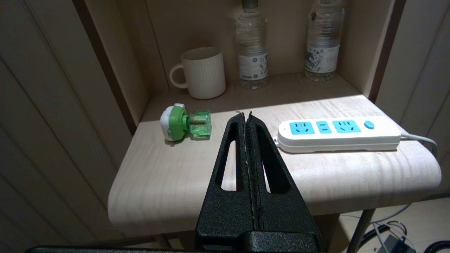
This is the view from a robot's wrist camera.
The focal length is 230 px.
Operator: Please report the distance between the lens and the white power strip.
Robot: I'd estimate 33.6 centimeters.
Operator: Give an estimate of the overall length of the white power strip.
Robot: It comes to about 17.9 centimeters.
